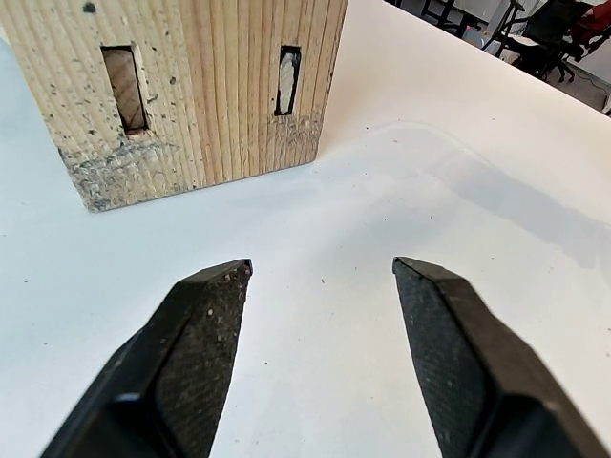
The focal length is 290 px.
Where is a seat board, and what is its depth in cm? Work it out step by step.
Pixel: (200, 86)
Opposite edges: (38, 105), (326, 105)
Size in pixels = 326 - 38 = 288 px
True size ≈ 17.3 cm
Depth = focal length · true size / size in pixels = 290 · 17.3 / 288 = 17.4 cm
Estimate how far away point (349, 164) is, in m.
0.269
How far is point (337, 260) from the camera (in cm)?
19.5
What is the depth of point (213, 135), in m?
0.194
